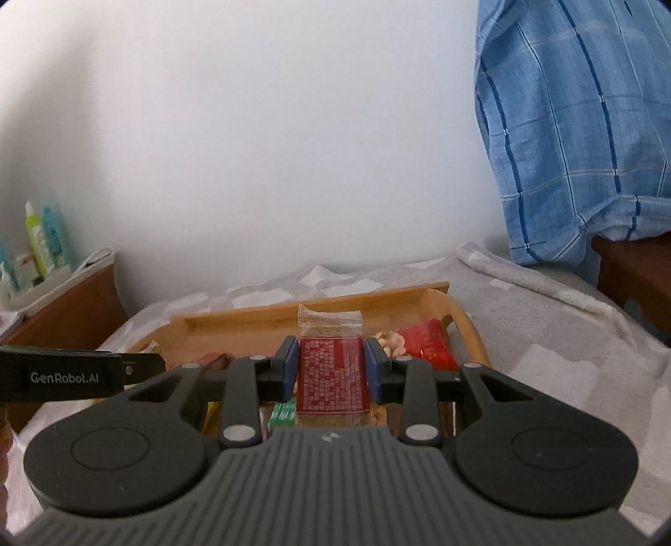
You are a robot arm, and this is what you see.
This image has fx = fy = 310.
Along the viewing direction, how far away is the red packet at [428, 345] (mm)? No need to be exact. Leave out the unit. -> 233
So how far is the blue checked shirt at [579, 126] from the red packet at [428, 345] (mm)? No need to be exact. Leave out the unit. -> 415
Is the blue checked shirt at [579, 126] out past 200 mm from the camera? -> yes
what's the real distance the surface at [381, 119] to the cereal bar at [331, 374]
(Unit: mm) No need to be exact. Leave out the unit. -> 481
